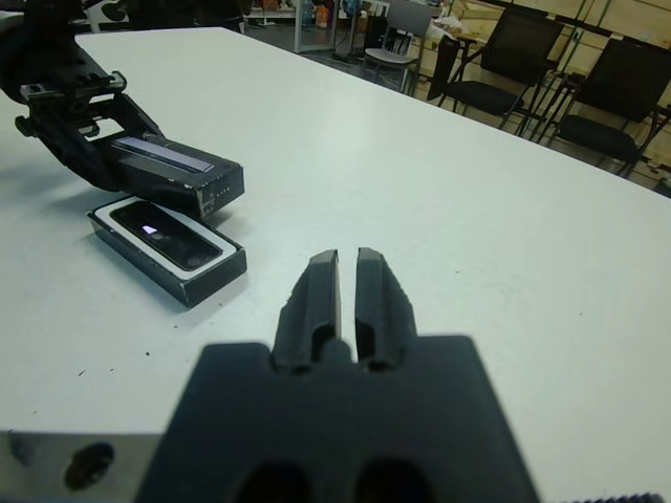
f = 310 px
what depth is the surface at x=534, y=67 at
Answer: around 220.0 cm
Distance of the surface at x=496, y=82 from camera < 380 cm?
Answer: yes
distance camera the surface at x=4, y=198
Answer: around 24.8 cm
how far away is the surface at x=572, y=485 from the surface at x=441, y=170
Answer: around 34.1 cm
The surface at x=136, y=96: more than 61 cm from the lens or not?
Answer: no
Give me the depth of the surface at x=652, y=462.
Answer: around 17.4 cm
